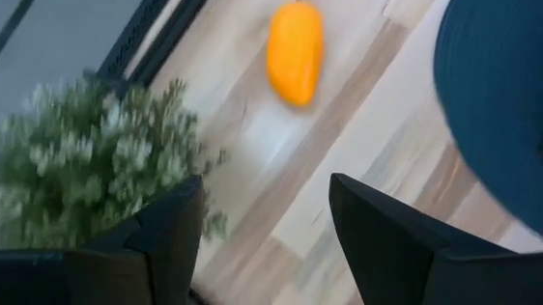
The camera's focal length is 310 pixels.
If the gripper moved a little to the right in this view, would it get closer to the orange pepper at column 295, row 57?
yes
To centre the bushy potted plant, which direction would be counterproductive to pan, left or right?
right
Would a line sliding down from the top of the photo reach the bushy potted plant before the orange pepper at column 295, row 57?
no
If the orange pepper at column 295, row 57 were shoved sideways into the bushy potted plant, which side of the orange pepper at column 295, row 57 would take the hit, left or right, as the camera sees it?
left
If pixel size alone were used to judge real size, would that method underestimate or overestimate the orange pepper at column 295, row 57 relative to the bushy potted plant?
underestimate
